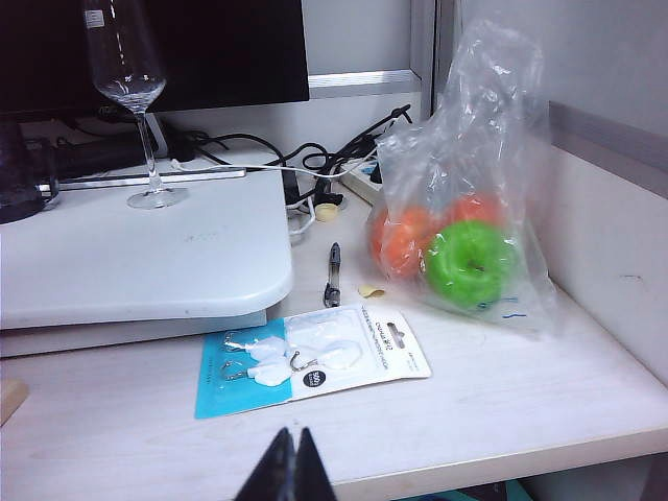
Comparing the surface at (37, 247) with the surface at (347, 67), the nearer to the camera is the surface at (37, 247).
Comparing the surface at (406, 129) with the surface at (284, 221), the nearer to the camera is the surface at (406, 129).
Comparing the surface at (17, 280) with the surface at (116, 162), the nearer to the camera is the surface at (17, 280).
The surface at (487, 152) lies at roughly thirty-nine centimetres from the camera.
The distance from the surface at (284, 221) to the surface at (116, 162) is thirty-three centimetres.
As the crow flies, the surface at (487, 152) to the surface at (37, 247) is forty-three centimetres.
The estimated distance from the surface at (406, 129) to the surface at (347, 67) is forty-six centimetres.
